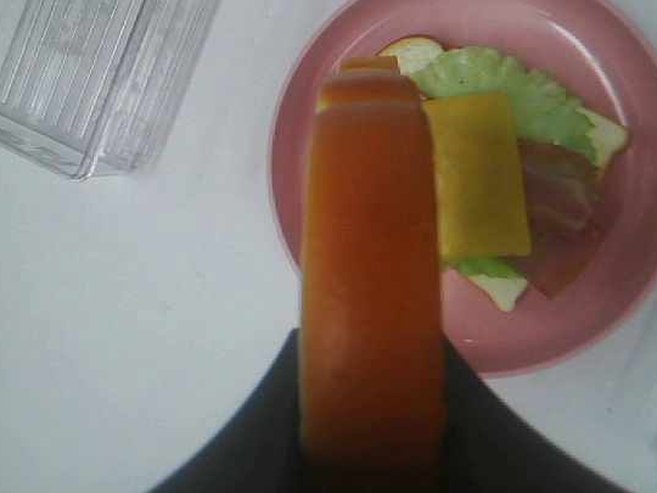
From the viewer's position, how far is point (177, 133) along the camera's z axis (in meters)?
0.38

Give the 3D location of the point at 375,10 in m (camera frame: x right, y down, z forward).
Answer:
(0.025, -0.127, 0.320)

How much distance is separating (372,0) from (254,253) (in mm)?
158

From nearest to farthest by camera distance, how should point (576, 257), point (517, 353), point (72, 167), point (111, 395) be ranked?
point (576, 257) → point (517, 353) → point (72, 167) → point (111, 395)

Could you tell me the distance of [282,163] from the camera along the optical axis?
13.07 inches

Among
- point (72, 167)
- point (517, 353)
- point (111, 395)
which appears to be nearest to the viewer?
point (517, 353)

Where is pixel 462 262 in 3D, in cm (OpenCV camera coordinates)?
(6.8, 0.8, 30.4)

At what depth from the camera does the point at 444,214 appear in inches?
11.63

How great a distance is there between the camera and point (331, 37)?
1.057 feet

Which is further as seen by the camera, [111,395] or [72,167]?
[111,395]

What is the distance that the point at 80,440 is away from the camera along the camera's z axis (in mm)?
401

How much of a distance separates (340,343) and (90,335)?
1.178 ft

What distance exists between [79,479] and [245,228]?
19.2 centimetres

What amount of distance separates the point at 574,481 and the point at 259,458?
0.04 m

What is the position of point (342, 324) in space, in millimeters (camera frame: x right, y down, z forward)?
(2, 9, 75)

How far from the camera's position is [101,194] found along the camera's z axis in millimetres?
393

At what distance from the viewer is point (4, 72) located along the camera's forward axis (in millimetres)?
418

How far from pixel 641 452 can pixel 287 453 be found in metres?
0.29

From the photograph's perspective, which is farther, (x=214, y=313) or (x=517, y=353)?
(x=214, y=313)

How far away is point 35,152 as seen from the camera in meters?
0.36

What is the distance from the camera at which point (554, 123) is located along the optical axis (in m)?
0.29

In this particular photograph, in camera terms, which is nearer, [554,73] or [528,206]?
[528,206]
